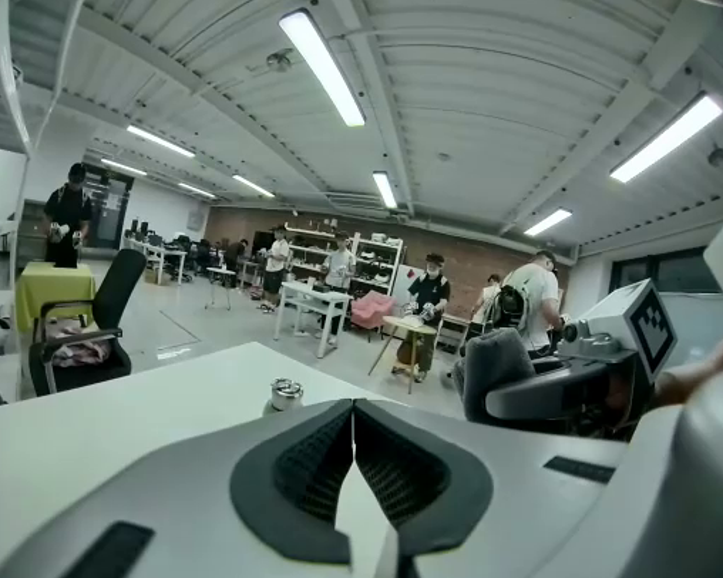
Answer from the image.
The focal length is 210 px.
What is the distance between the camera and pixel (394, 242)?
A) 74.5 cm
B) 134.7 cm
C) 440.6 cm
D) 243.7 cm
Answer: C
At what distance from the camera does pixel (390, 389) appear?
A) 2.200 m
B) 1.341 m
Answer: A
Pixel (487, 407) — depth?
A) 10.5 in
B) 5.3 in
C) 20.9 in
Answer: B
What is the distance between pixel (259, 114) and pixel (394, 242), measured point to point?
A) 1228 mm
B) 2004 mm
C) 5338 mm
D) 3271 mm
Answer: D
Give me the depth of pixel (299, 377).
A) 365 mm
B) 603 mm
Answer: B
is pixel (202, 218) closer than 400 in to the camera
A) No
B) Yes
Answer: B
